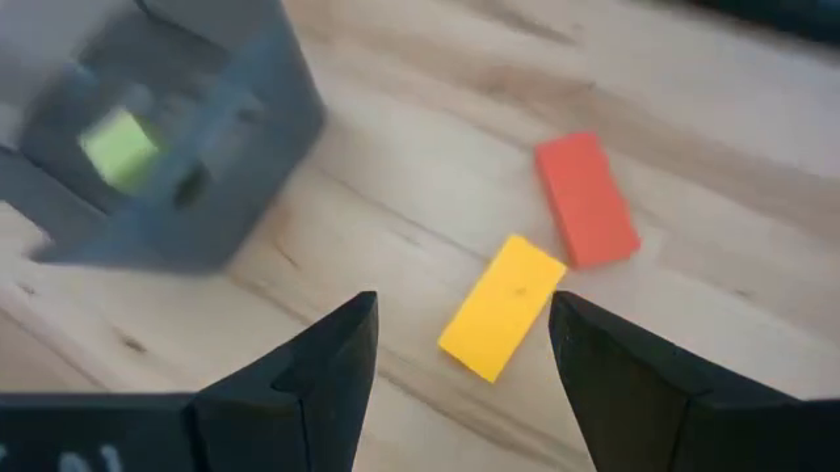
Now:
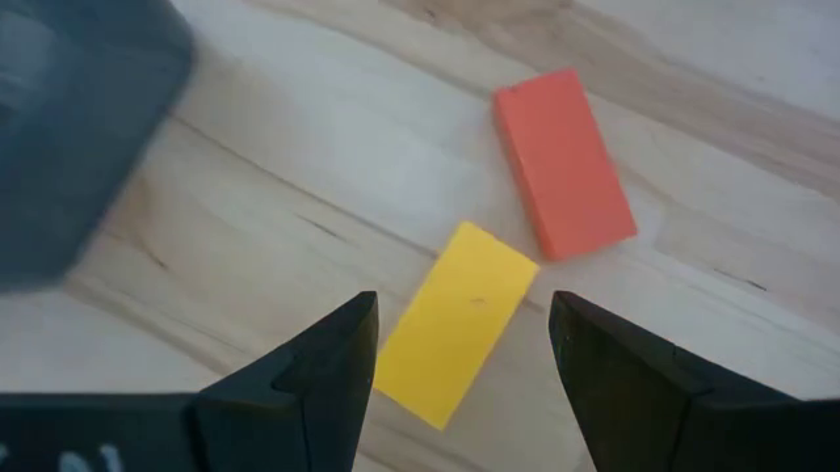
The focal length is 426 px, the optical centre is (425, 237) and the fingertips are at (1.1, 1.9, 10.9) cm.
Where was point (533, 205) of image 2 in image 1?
[564, 227]
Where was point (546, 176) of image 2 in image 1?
[573, 205]
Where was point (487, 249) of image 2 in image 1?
[528, 256]
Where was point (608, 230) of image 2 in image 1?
[618, 247]
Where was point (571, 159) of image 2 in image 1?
[592, 194]
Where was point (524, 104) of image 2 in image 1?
[557, 156]
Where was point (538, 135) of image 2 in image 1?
[567, 177]
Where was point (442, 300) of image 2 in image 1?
[493, 292]
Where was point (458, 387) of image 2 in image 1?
[504, 352]
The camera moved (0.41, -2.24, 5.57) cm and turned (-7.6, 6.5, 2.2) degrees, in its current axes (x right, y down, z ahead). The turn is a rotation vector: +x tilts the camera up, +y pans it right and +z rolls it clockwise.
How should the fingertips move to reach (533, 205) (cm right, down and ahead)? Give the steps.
Match in image 1: (564, 227)
Lens distortion: small
Corrected for the turn = (564, 227) rotated by (7.6, -6.5, -2.2) degrees = (512, 167)
Parallax in y = 167 - 205 = -38 px
Pixels from centre = 167 - 237 = -70 px
Depth = (focal length · move down - pixels from centre · move ahead) / parallax = (426 · (-2.24) - (-70) · 5.57) / (-38) = (-954.24 - (-389.9)) / (-38) = -564.34 / (-38) = 14.9 cm
Right of the camera = (x - centre x) · depth / focal length = (533 - 425) · 14.9 / 426 = 3.8 cm
Down from the camera = (y - centre y) · depth / focal length = (205 - 237) · 14.9 / 426 = -1.1 cm
From the fingertips = (right, down, depth) - fingertips = (3.8, -1.1, 14.9) - (1.1, 1.9, 10.9) = (2.7, -3.0, 4.0) cm
Is that point where the fingertips would close? no
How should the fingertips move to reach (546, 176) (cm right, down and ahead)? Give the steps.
Match in image 1: (573, 205)
Lens distortion: small
Corrected for the turn = (573, 205) rotated by (7.6, -6.5, -2.2) degrees = (521, 144)
Parallax in y = 144 - 176 = -32 px
Pixels from centre = 144 - 237 = -93 px
Depth = (focal length · move down - pixels from centre · move ahead) / parallax = (426 · (-2.24) - (-93) · 5.57) / (-32) = (-954.24 - (-518.01)) / (-32) = -436.23 / (-32) = 13.6 cm
Right of the camera = (x - centre x) · depth / focal length = (546 - 425) · 13.6 / 426 = 3.9 cm
Down from the camera = (y - centre y) · depth / focal length = (176 - 237) · 13.6 / 426 = -1.9 cm
From the fingertips = (right, down, depth) - fingertips = (3.9, -1.9, 13.6) - (1.1, 1.9, 10.9) = (2.8, -3.8, 2.7) cm
Is that point where the fingertips would close? no
